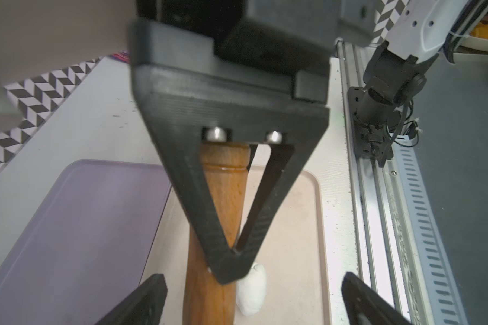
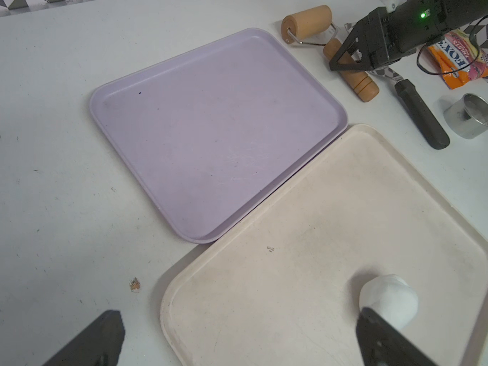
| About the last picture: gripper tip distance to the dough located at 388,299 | 25 cm |
